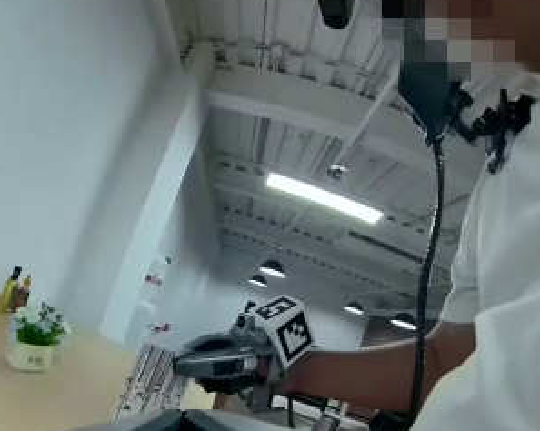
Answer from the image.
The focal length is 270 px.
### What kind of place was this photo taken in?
It was taken indoors, in a room with white walls and a high ceiling with exposed beams.

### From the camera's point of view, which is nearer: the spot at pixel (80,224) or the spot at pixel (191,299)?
spot at pixel (80,224)

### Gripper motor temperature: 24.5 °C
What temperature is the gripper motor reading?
The gripper motor is reading 24.5 °C.

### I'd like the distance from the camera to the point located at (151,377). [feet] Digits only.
0.9

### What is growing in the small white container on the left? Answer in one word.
Flowers

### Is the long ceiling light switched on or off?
Switched on

